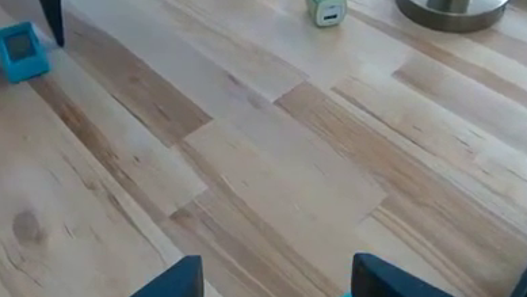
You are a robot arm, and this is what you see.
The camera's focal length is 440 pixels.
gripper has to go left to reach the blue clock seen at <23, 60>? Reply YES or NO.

YES

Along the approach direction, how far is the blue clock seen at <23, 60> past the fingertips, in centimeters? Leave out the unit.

29.0

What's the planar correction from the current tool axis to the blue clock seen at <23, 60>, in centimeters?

left: 20.0; up: 3.1

